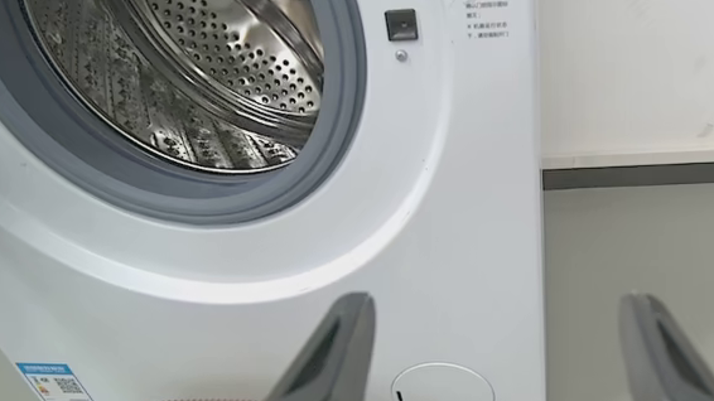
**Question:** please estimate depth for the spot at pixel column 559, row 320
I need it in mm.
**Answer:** 835 millimetres

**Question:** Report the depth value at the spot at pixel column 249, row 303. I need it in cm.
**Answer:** 63.1 centimetres

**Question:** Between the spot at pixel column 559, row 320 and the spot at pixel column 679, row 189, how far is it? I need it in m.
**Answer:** 0.425 metres

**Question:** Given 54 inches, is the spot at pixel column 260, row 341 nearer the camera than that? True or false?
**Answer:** true

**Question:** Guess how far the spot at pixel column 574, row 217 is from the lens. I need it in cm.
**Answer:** 105.3 centimetres

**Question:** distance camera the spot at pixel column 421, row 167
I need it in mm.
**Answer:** 525 millimetres

